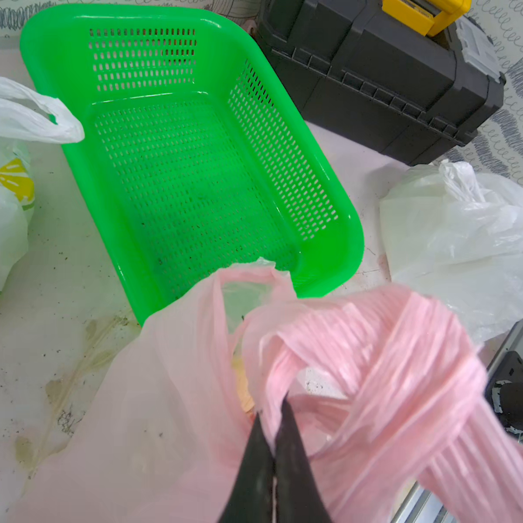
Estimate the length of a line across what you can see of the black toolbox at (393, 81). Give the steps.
True size ~ 39.6 cm
Endpoints: (257, 42), (495, 111)
Size in pixels = sqrt((495 - 257)**2 + (111 - 42)**2) = 248 px
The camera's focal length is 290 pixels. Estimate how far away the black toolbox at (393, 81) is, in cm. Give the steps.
Distance from the camera = focal length * true size / size in pixels = 290 * 39.6 / 248 = 46.3 cm
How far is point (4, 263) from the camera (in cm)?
24.9
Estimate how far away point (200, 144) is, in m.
0.420
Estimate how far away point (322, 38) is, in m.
0.402
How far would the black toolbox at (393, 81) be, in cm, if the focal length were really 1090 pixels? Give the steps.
Distance from the camera = focal length * true size / size in pixels = 1090 * 39.6 / 248 = 174.0 cm
